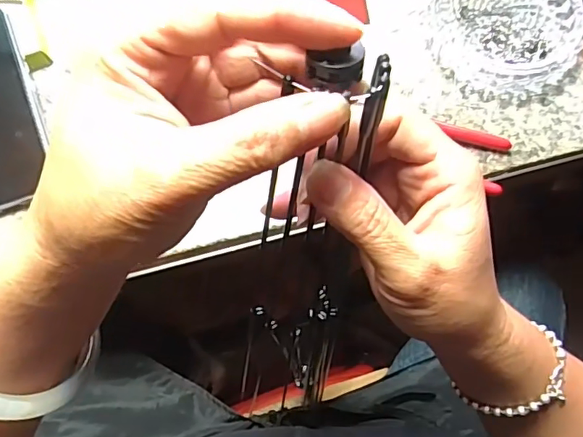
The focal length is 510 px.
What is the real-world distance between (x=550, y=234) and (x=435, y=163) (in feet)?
3.414

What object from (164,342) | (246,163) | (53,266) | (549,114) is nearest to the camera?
(246,163)

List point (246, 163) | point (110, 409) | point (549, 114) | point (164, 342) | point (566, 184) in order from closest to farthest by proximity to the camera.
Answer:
1. point (246, 163)
2. point (549, 114)
3. point (110, 409)
4. point (164, 342)
5. point (566, 184)

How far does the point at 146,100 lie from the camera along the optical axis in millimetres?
156

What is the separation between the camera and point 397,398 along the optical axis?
0.478m

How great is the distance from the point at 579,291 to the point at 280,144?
46.25 inches

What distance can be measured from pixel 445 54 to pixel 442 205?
26.7cm

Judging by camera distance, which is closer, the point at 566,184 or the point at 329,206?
the point at 329,206

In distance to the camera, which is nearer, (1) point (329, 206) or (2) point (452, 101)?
(1) point (329, 206)

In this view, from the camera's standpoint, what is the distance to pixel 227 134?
151mm

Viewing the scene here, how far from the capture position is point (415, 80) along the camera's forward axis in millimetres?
417

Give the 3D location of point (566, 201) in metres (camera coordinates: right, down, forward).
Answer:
(0.574, -0.035, 1.042)

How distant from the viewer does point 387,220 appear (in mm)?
185

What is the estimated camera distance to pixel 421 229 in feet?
0.666

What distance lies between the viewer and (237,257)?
920 millimetres

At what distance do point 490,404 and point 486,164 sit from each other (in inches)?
7.83

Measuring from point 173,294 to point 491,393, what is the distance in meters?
0.743

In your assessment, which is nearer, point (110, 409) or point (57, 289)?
point (57, 289)

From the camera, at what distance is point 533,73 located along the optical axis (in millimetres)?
394

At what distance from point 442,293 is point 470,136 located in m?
0.241

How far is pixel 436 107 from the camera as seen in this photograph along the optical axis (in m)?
0.413

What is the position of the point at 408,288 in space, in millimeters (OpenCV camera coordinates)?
(44, 26, 189)

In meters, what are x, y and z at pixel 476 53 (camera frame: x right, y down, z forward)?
(0.153, -0.137, 0.416)
